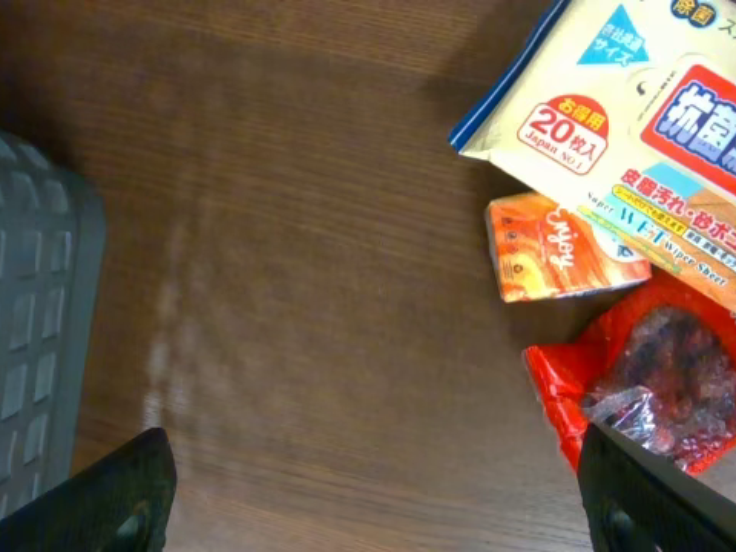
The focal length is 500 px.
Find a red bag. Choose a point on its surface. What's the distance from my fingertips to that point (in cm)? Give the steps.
Where the fingertips would meet: pixel (374, 453), depth ≈ 9.5 cm
Red bag: pixel (670, 370), depth ≈ 24.5 cm
Forward = object depth - fingertip depth = 24.5 - 9.5 = 15.0 cm
Right of the fingertips ≈ 14.5 cm
Down from the fingertips ≈ 1.3 cm
Distance = √(forward² + right² + down²) = √(15.0² + 14.5² + 1.3²) = 20.9 cm
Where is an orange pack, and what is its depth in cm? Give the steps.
Location: (557, 259)
Edge pixels: (564, 209), (573, 295)
Size in pixels = √((573 - 564)² + (295 - 209)²) = 86 px
True size ≈ 4.4 cm
Depth = focal length × true size / size in pixels = 500 × 4.4 / 86 = 25.6 cm
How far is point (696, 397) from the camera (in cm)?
24.4
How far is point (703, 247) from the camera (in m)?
0.221
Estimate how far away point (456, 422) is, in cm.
29.4
